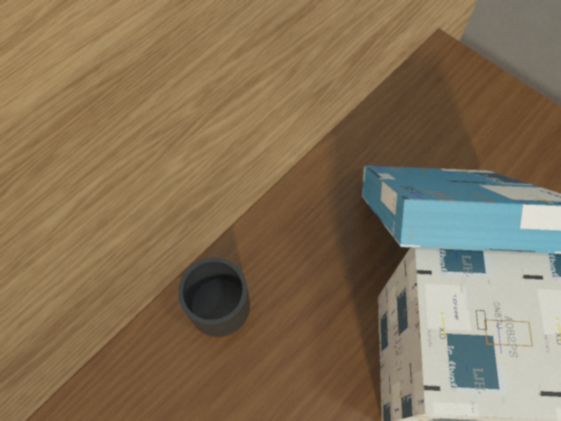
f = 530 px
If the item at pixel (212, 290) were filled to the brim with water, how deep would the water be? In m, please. 0.036 metres
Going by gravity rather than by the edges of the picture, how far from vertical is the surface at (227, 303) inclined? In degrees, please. 90 degrees
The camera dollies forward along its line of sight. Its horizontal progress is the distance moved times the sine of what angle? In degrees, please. 24 degrees
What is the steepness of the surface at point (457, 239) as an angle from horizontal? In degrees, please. 35 degrees
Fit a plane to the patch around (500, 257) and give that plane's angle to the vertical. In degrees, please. 90 degrees
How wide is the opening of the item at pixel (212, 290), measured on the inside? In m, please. 0.036 metres
